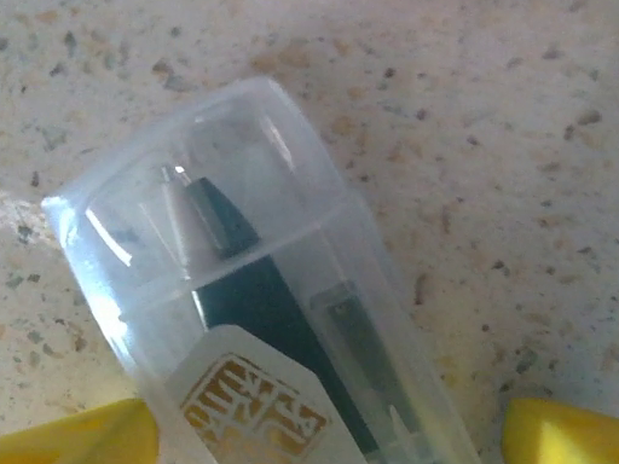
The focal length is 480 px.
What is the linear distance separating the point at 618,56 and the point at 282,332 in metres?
0.070

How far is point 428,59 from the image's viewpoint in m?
0.076

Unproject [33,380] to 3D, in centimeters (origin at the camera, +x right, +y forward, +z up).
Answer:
(-5.5, 9.4, -3.0)

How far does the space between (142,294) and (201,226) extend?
14 millimetres

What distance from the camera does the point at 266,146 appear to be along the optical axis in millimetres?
80

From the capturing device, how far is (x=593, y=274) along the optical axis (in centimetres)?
8.5

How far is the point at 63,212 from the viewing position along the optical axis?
77 millimetres

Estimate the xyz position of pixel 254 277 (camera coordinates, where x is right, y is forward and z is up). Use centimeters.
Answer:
(-0.9, 7.5, -0.7)

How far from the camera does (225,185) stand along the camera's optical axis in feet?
0.259

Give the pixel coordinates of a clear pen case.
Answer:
[254,315]

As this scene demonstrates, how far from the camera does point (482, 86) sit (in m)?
0.077

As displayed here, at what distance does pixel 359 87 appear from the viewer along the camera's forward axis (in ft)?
0.254

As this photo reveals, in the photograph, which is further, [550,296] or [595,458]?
[550,296]

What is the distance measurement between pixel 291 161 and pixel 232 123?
0.038 feet

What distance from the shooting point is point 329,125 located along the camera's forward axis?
7.9 centimetres

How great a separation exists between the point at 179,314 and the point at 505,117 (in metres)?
0.062

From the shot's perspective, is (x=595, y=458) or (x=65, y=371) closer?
(x=595, y=458)
